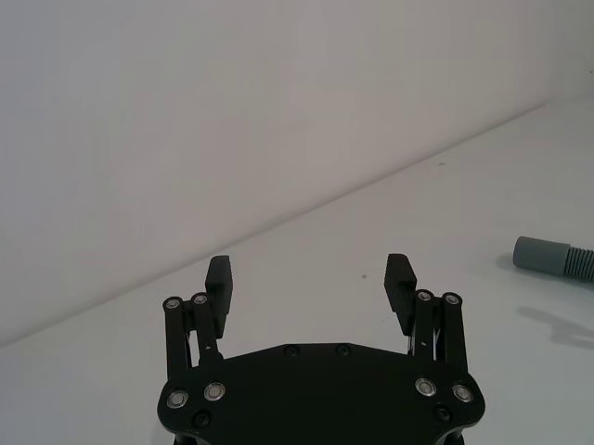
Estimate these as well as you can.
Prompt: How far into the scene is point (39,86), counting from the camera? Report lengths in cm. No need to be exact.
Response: Around 30 centimeters.

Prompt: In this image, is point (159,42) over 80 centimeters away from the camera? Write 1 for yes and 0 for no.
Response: 0

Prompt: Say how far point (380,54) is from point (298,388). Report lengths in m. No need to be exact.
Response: Looks like 0.46 meters.

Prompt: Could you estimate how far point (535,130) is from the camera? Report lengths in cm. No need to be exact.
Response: Looks like 59 centimeters.

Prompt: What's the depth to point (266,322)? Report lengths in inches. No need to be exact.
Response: Depth: 14 inches.

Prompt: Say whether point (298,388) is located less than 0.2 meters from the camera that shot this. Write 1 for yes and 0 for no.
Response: 1

